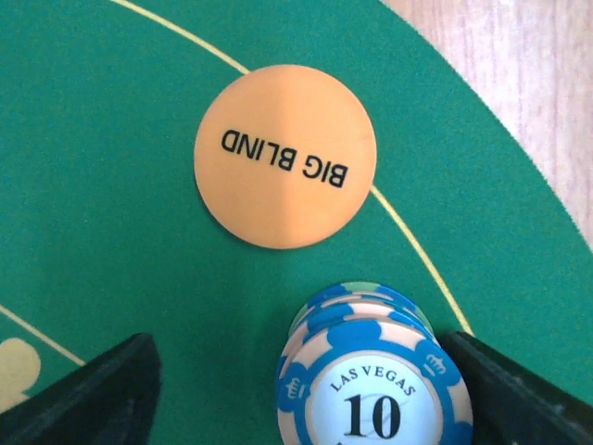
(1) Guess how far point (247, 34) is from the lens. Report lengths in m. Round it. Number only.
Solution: 0.10
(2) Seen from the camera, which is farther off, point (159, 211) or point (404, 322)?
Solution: point (159, 211)
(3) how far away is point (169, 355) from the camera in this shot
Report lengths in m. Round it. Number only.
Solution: 0.10
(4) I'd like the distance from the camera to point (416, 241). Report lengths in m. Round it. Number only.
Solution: 0.10
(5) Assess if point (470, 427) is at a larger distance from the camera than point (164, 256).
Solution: Nope
